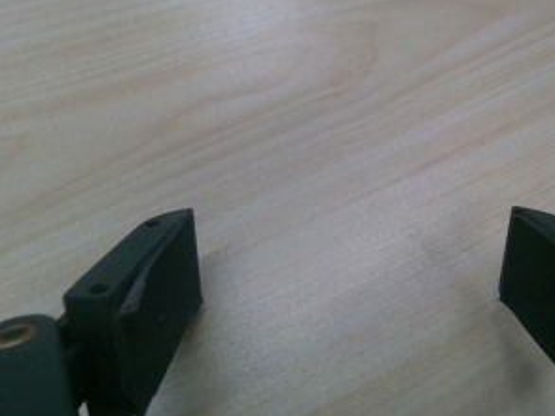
Q: Compute the depth of the surface at (171, 42) in camera coordinates.
a. 7.2 cm
b. 14.7 cm
c. 21.1 cm
d. 10.3 cm
A: b. 14.7 cm
Q: So how far away from us is the surface at (112, 324) in this picture?
a. 2.9 cm
b. 6.3 cm
A: b. 6.3 cm
Q: In this picture, how far from the camera is the surface at (144, 163)?
a. 24.6 cm
b. 12.4 cm
A: b. 12.4 cm
Q: Please determine whether the surface at (201, 190) is closer to the camera than the surface at (243, 16).
a. Yes
b. No
A: a. Yes
Q: Find the distance between the surface at (243, 16) and the surface at (521, 280).
a. 22.2 cm
b. 13.0 cm
A: b. 13.0 cm
